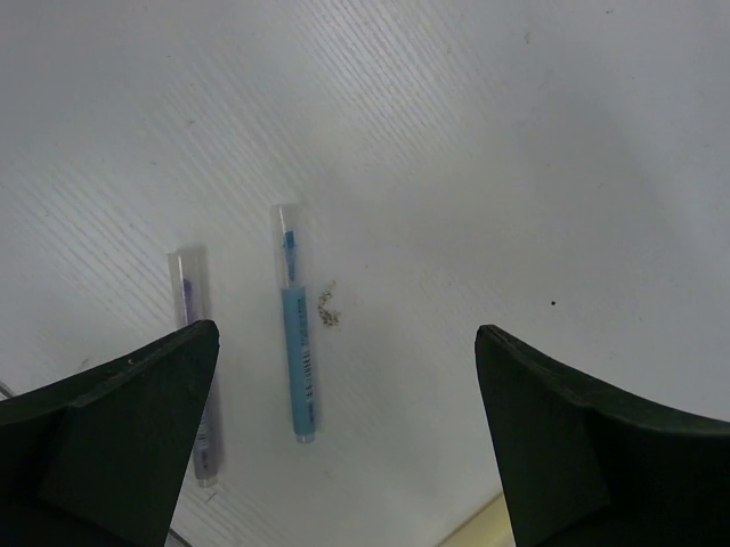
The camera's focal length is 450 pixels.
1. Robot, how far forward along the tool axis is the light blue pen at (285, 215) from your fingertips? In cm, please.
about 7.1 cm
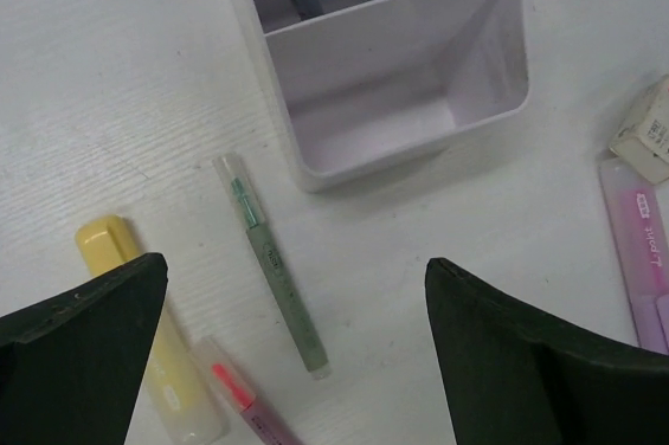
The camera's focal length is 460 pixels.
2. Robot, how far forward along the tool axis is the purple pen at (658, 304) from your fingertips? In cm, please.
about 3.3 cm
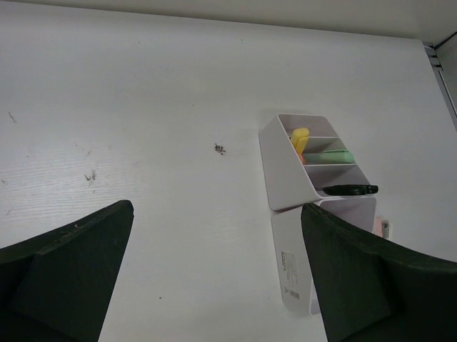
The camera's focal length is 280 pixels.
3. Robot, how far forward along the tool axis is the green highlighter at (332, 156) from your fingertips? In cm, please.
about 19.8 cm
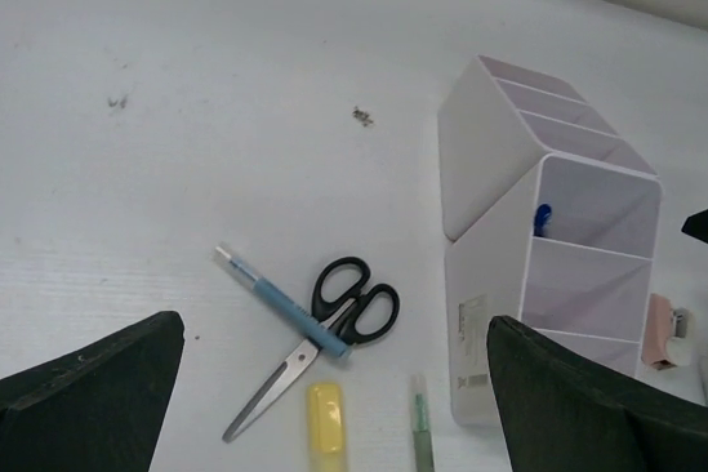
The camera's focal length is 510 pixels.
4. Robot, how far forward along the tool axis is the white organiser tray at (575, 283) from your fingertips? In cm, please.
about 13.5 cm
